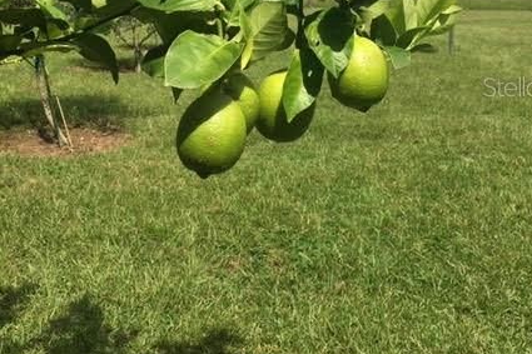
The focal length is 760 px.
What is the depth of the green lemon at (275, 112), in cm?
99.9
